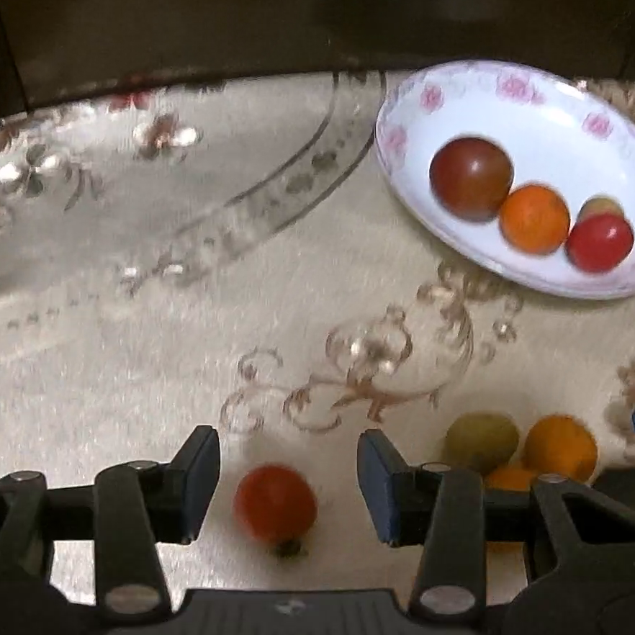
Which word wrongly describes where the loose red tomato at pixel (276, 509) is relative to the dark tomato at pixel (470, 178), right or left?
right
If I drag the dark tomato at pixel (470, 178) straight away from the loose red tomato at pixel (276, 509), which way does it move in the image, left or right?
right
